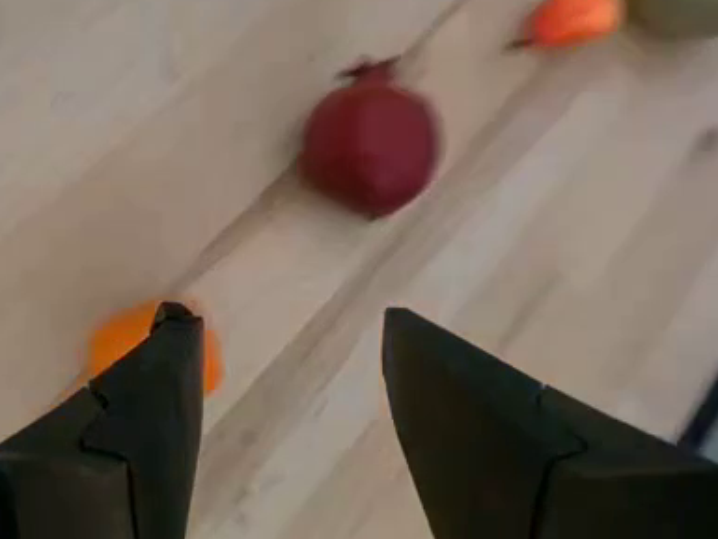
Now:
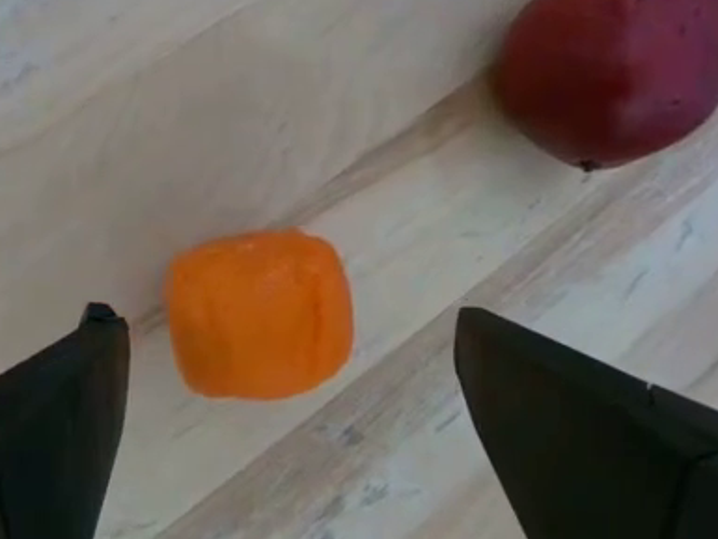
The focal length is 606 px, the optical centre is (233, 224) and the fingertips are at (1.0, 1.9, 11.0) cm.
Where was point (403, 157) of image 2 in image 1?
[249, 229]
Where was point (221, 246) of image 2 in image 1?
[125, 314]
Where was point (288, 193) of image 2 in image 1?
[173, 266]
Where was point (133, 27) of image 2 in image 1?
[43, 170]
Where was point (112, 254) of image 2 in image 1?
[54, 328]
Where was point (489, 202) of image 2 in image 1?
[315, 251]
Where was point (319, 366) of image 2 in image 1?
[205, 392]
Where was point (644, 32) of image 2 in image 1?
[375, 134]
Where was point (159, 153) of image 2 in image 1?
[76, 253]
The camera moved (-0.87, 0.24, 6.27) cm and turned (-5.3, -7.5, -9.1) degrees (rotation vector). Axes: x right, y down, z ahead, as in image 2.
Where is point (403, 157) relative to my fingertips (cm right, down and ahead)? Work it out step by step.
Same point in image 1: (249, 229)
Lens distortion: small
Without the rotation = (249, 229) rotated by (5.3, 7.5, 9.1) degrees = (333, 182)
Disparity in x = 333 - 403 = -70 px
Pixels from centre = 333 - 233 = 100 px
Depth = (focal length * move right - pixels from centre * move ahead) / disparity = (606 * (-0.87) - 100 * 6.27) / (-70) = (-527.22 - 627) / (-70) = -1154.22 / (-70) = 16.5 cm
Right of the camera = (x - centre x) * depth / focal length = (403 - 233) * 16.5 / 606 = 4.6 cm
Down from the camera = (y - centre y) * depth / focal length = (157 - 224) * 16.5 / 606 = -1.8 cm
From the fingertips = (right, down, depth) - fingertips = (4.6, -1.8, 16.5) - (1.0, 1.9, 11.0) = (3.6, -3.7, 5.5) cm
Would the fingertips close on that exact spot? no
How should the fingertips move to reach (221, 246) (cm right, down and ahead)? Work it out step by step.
Same point in image 1: (125, 314)
Lens distortion: small
Without the rotation = (125, 314) rotated by (5.3, 7.5, 9.1) degrees = (198, 245)
Disparity in x = 198 - 221 = -23 px
Pixels from centre = 198 - 233 = -35 px
Depth = (focal length * move right - pixels from centre * move ahead) / disparity = (606 * (-0.87) - (-35) * 6.27) / (-23) = (-527.22 - (-219.45)) / (-23) = -307.77 / (-23) = 13.4 cm
Right of the camera = (x - centre x) * depth / focal length = (221 - 233) * 13.4 / 606 = -0.3 cm
Down from the camera = (y - centre y) * depth / focal length = (246 - 224) * 13.4 / 606 = 0.5 cm
From the fingertips = (right, down, depth) - fingertips = (-0.3, 0.5, 13.4) - (1.0, 1.9, 11.0) = (-1.3, -1.4, 2.4) cm
Would the fingertips close on that exact spot? no
